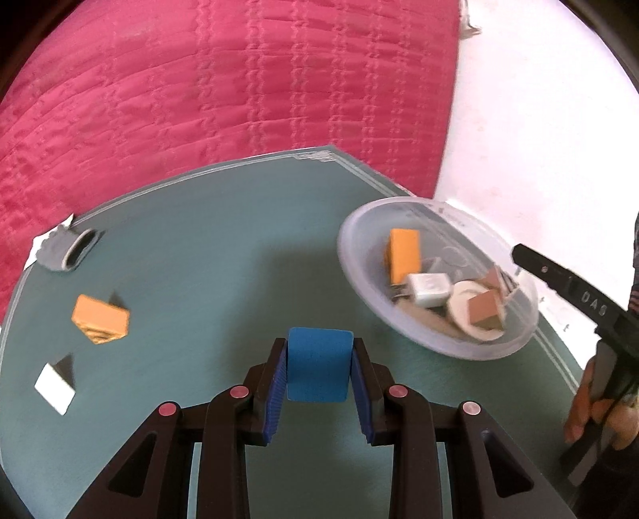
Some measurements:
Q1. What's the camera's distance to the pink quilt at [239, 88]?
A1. Roughly 0.369 m.

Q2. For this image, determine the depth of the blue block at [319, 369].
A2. Roughly 0.109 m.

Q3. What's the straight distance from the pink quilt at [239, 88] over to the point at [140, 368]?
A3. Roughly 0.512 m.

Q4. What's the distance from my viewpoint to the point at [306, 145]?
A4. Roughly 0.530 m.

